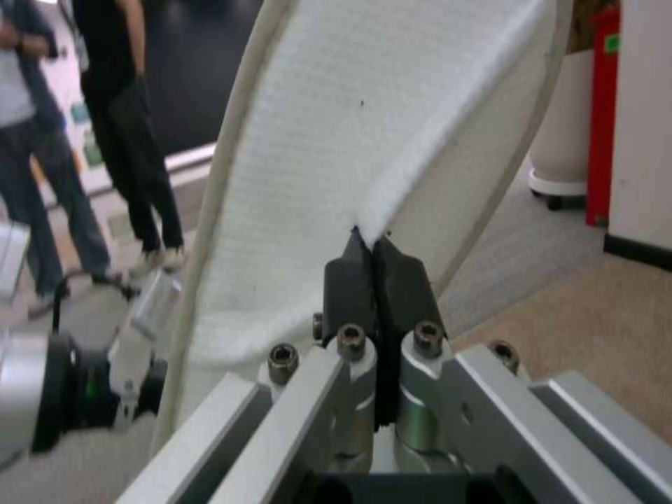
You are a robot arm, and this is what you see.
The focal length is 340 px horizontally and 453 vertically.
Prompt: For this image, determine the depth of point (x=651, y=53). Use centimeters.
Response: 92 centimeters.

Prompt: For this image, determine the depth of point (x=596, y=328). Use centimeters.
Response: 82 centimeters.

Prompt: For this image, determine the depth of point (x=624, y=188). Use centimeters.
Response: 107 centimeters.

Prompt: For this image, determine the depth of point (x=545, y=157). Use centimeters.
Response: 150 centimeters.

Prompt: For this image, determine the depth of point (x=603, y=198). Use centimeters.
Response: 127 centimeters.

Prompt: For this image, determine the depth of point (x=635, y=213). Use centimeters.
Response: 105 centimeters.

